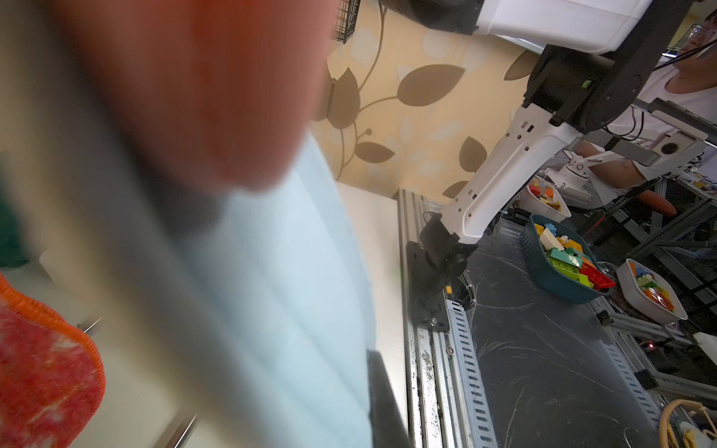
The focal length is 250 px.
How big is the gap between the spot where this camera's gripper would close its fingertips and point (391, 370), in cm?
33.7

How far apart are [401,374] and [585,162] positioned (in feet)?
4.115

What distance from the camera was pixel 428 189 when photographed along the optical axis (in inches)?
29.97

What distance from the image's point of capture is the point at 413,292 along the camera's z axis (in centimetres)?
48.5

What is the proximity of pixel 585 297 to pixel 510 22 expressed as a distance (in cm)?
64.8

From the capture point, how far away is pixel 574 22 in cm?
21.7

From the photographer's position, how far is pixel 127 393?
0.280 metres

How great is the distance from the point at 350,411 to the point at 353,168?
709 mm

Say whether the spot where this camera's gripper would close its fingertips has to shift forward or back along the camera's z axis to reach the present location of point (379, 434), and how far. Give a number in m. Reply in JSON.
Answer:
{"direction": "back", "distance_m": 0.036}

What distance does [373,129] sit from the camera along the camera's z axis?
0.666 meters

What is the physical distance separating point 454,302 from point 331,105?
20.63 inches

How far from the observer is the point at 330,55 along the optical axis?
0.572 metres

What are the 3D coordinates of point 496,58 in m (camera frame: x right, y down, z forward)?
(0.303, -0.336, 0.545)

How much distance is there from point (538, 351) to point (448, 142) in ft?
1.592

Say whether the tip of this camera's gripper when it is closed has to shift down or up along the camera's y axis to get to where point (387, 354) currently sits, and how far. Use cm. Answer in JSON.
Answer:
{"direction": "down", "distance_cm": 14.7}

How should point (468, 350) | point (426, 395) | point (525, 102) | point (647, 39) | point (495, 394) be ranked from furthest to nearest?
point (468, 350), point (495, 394), point (426, 395), point (525, 102), point (647, 39)

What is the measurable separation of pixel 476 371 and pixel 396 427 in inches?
17.66

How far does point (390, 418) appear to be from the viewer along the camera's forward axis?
0.205 ft

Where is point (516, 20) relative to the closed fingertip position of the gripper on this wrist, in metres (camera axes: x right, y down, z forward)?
(0.127, -0.203, 0.106)

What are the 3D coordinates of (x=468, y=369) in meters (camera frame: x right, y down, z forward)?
(0.185, 0.230, 0.419)

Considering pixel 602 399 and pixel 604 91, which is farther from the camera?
pixel 602 399

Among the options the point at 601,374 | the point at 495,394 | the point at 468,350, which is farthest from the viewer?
the point at 601,374

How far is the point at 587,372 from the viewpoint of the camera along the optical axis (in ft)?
1.592

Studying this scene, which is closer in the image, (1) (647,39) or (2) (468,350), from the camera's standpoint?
(1) (647,39)

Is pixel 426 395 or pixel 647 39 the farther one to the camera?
pixel 426 395

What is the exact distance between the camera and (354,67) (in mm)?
581

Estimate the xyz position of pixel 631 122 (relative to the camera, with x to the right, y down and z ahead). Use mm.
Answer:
(639, -220, 583)
